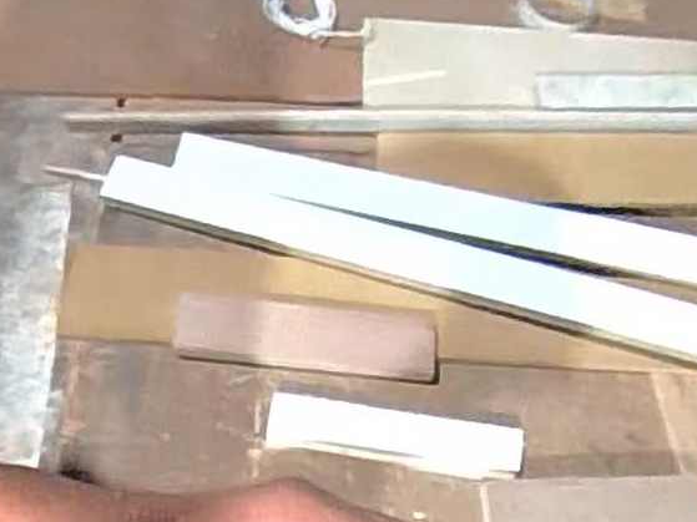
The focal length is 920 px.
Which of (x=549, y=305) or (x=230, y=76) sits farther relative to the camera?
(x=230, y=76)

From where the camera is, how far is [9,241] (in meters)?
1.684

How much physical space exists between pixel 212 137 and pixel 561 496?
1.453 ft

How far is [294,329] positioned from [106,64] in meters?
0.352

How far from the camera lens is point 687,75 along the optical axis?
893mm

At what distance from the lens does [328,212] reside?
82.2cm

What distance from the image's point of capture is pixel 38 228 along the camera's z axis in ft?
5.564

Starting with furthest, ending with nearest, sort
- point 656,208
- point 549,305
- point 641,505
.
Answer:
point 656,208
point 549,305
point 641,505

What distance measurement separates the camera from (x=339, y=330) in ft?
2.537

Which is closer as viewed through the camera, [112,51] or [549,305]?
[549,305]

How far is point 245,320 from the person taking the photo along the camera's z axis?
0.769m

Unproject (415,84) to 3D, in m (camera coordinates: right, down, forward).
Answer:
(0.066, -0.172, 0.900)

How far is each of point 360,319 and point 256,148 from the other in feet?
0.632

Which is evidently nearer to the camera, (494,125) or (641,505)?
(641,505)

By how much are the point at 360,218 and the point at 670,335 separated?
0.936 ft

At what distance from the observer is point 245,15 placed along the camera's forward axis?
0.932m

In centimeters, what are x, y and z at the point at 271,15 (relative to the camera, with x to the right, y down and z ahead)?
(-7.7, -24.5, 93.0)

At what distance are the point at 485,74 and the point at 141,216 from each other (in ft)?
1.167

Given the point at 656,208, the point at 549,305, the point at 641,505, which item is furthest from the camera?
the point at 656,208

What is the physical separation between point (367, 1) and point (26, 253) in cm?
93.6

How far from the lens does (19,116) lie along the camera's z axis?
1.753 metres

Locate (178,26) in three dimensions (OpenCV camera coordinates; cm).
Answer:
(-17.0, -23.5, 93.6)

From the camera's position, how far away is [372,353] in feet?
2.515
